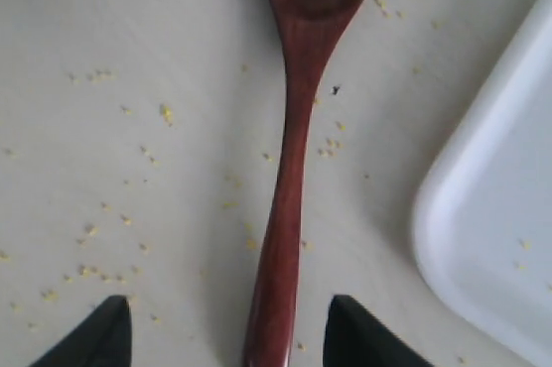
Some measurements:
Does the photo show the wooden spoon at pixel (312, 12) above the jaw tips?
yes
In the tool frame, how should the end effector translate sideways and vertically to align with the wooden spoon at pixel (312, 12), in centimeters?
right 2.8 / up 7.3
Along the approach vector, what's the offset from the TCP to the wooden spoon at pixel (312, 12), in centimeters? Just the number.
7.5
